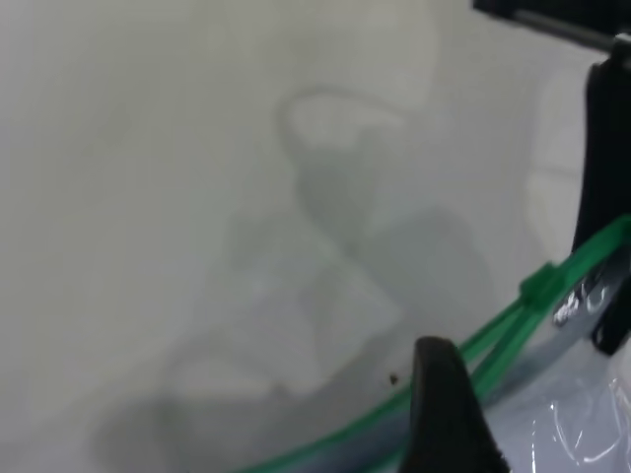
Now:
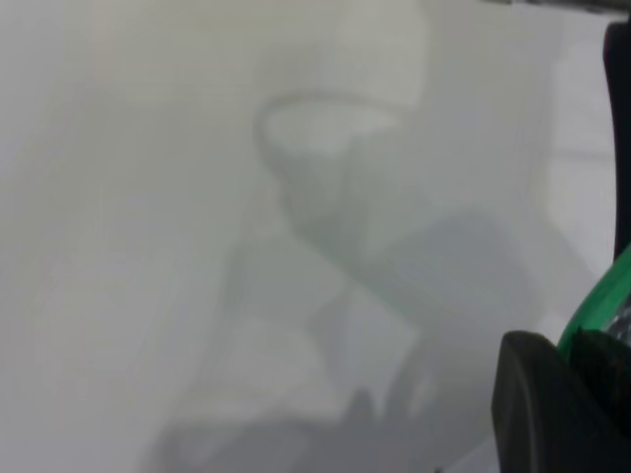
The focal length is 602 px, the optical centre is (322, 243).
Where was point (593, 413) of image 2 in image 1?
on the gripper
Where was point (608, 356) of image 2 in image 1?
on the gripper
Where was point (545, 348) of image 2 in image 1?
on the gripper
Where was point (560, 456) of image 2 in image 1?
on the gripper
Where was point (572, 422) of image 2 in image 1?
on the gripper
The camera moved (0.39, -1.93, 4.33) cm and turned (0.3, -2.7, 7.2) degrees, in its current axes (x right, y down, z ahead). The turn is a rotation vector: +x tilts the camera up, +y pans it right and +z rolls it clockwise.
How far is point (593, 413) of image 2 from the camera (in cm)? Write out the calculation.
In image 1: it moves with the camera, so can't triangulate
Depth ≈ 9.1 cm
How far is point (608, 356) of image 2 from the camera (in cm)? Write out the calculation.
In image 1: it moves with the camera, so can't triangulate
Depth ≈ 11.0 cm
